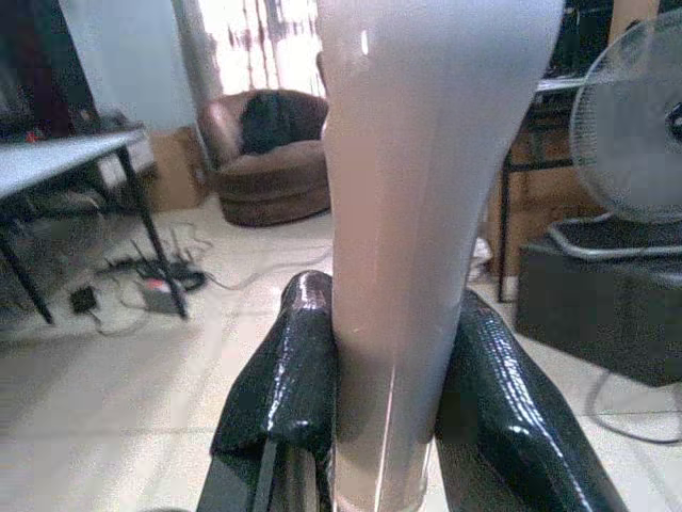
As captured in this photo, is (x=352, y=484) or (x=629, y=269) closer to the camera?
(x=352, y=484)

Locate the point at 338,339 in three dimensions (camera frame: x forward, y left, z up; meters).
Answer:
(0.072, 0.001, -0.014)

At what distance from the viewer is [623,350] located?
0.999 m

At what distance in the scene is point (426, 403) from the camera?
0.076 meters

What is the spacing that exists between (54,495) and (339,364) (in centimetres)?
115.2

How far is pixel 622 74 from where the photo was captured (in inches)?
34.57

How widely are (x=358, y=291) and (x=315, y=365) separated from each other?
1.2 cm

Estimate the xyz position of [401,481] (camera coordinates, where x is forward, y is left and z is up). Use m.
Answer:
(0.090, -0.011, -0.046)

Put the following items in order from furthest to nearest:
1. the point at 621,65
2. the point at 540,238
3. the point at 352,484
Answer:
the point at 540,238, the point at 621,65, the point at 352,484

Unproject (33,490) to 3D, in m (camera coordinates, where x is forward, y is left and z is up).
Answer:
(0.932, 0.673, -0.499)

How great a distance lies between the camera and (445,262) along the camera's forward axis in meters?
0.060

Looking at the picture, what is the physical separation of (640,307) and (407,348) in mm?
1079

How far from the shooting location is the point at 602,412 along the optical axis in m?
0.944

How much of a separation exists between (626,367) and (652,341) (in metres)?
0.095

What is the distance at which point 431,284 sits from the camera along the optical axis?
6.1 centimetres

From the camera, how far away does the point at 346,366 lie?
72mm

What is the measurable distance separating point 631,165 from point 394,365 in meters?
1.057

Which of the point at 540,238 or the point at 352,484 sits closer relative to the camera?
the point at 352,484

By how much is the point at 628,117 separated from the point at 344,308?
1053mm

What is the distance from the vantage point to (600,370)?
1048 mm

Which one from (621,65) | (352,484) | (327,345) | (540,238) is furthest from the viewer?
(540,238)

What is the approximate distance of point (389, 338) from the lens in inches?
2.60
